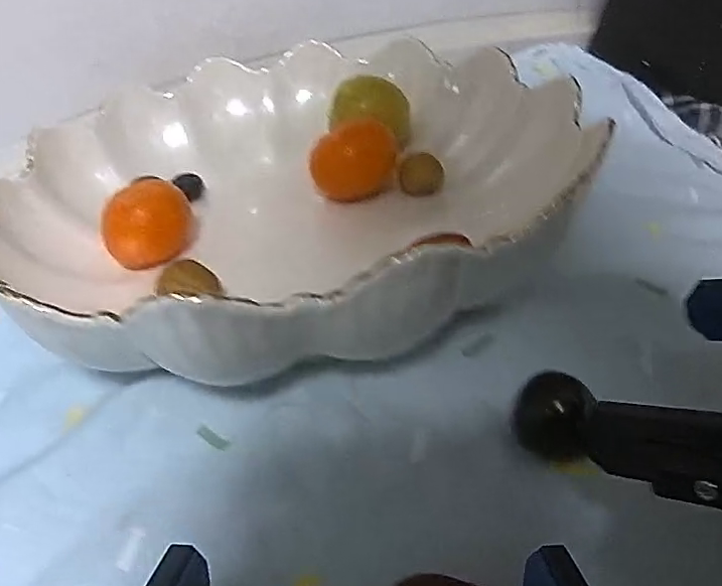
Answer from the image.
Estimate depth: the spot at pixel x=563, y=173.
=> The depth is 9.5 inches.
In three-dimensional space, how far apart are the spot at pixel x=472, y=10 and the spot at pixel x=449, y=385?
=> About 14.7 inches apart.
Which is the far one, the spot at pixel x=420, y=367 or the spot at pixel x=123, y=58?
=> Looks like the spot at pixel x=123, y=58.
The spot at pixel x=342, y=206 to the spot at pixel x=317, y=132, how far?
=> roughly 3.0 inches
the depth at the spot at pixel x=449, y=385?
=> Close to 8.4 inches.
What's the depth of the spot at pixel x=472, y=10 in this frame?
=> Roughly 18.4 inches.
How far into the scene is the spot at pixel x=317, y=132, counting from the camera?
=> 14.5 inches or so.
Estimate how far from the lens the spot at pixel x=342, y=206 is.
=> The camera is 12.5 inches from the spot at pixel x=342, y=206.
